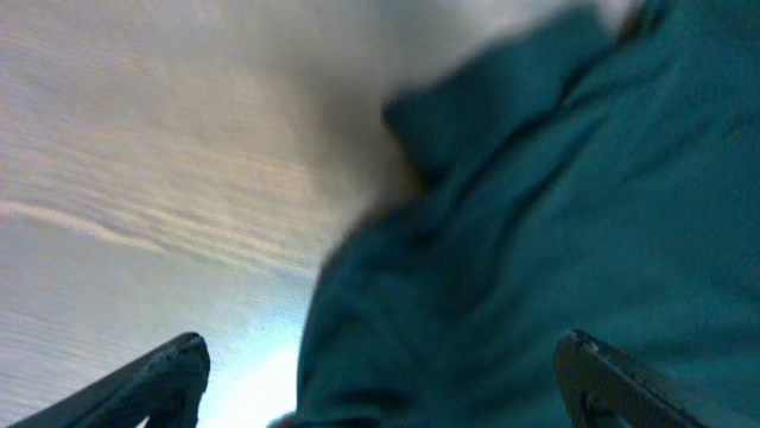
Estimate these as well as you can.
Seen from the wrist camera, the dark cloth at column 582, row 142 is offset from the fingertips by 0.159 metres to the right.
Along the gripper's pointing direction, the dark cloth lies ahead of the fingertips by 0.229 metres.
